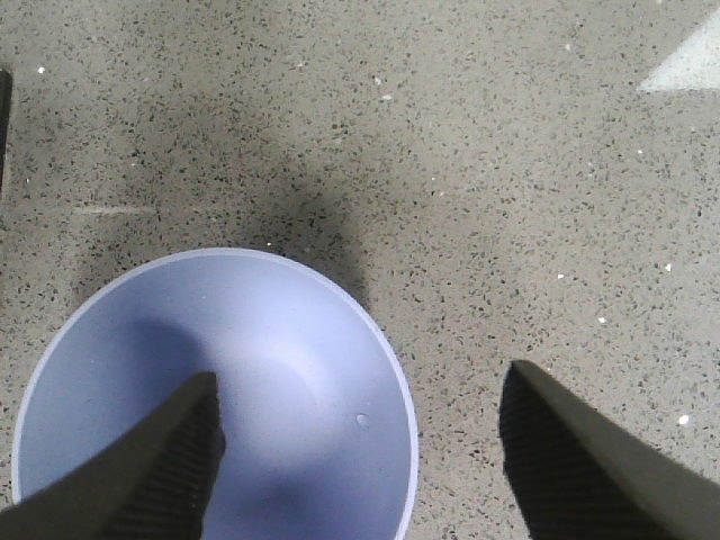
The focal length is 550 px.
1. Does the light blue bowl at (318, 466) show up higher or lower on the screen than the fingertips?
In the shot, the light blue bowl at (318, 466) appears lower than the fingertips.
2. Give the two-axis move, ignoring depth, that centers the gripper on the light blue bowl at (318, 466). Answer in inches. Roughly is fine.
Just 1 inch to the left and 4 inches down.
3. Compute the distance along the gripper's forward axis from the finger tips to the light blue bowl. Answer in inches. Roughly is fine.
4 inches forward.
